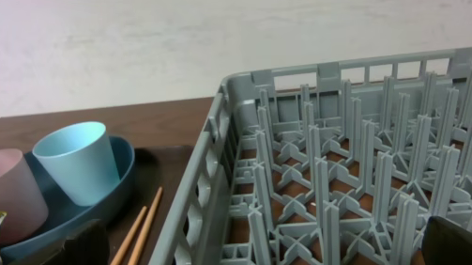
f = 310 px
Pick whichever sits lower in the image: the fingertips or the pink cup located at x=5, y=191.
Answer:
the fingertips
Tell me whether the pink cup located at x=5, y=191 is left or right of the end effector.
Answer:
left
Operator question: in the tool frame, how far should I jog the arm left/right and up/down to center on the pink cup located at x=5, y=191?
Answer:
left by 0.263m, down by 0.106m
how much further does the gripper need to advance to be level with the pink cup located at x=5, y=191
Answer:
0.175m
